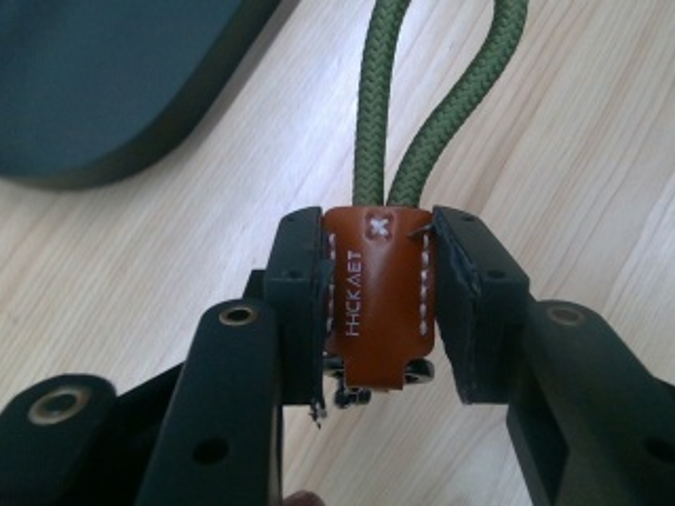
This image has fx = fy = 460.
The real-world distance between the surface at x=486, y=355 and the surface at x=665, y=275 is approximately 16.8 centimeters.
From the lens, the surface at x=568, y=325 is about 7.2 centimeters away.
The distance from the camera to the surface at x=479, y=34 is 20.9 centimeters.
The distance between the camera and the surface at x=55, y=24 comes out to 21.9 centimeters.
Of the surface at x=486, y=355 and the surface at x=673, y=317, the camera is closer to the surface at x=486, y=355.
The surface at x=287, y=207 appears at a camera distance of 20.7 centimeters.
